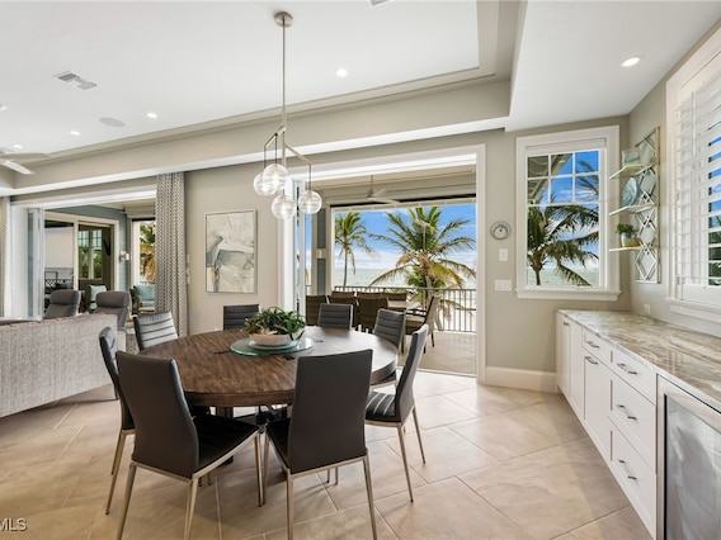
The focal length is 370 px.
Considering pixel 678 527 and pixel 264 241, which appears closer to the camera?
pixel 678 527

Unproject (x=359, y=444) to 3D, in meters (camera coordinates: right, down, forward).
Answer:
(-0.01, 0.83, 1.79)

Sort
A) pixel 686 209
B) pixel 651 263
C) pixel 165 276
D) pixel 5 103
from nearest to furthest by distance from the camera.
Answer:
pixel 686 209 → pixel 651 263 → pixel 5 103 → pixel 165 276

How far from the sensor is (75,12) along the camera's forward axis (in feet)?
8.31

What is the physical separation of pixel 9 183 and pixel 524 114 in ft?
27.5

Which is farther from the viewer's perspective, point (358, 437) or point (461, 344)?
point (461, 344)

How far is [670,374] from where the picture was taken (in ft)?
4.88

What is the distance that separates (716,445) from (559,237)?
3.00 metres

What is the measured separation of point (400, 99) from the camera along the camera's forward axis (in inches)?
156

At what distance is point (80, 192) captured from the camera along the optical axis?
6.49 meters

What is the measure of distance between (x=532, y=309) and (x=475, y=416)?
1345mm

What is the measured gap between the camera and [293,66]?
328cm

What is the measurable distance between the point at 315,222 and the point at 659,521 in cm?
756

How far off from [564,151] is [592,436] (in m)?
2.67

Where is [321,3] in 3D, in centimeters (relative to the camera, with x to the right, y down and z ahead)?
(-26, -180, 251)

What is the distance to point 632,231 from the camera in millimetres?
3186

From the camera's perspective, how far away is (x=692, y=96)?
2.38 metres

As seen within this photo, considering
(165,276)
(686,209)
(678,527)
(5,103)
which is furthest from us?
(165,276)

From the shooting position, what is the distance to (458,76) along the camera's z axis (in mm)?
3547

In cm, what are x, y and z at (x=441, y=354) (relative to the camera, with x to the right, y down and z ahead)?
(119, 125, 561)

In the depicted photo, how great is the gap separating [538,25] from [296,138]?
281cm

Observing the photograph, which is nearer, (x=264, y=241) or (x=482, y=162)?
(x=482, y=162)

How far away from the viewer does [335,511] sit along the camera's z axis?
1969 millimetres
